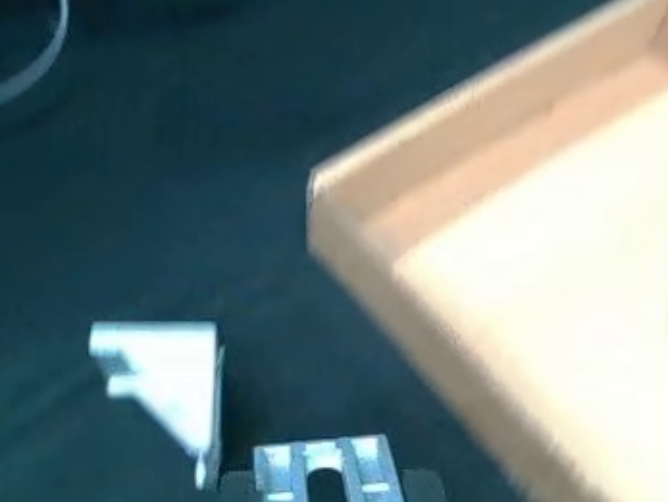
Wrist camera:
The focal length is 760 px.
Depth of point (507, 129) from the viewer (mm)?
Depth: 330 mm.
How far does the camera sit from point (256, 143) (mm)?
I'd estimate 326 mm.
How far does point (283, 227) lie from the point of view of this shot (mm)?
Point (283, 227) sits about 302 mm away.
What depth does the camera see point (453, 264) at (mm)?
I'd say 296 mm.
